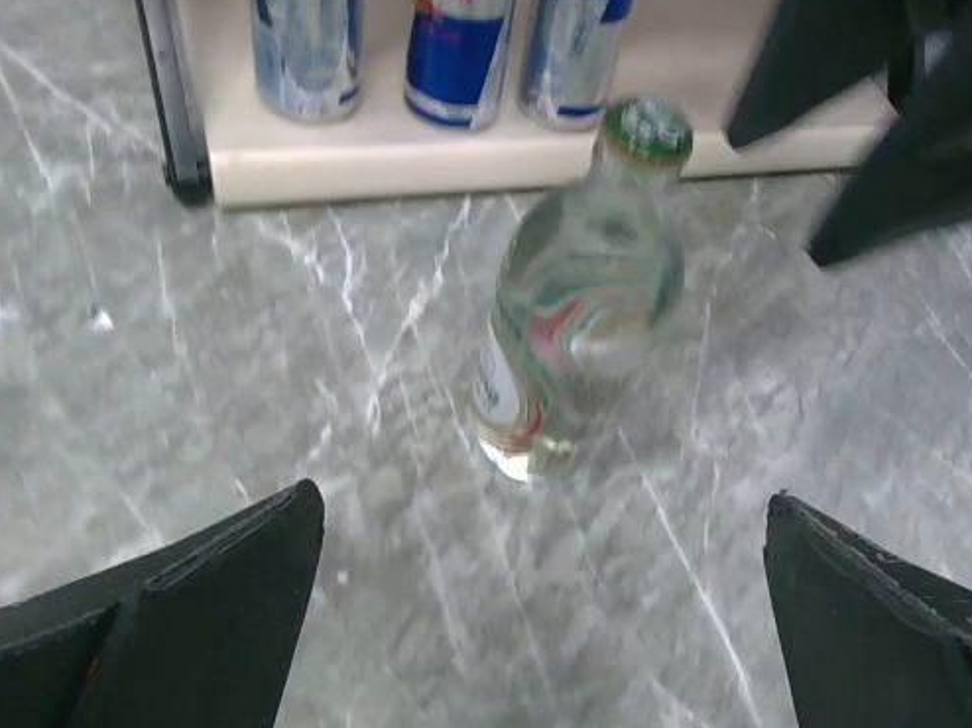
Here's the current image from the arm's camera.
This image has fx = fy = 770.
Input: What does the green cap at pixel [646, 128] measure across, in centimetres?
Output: 2.5 cm
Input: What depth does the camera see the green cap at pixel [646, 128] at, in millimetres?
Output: 217 mm
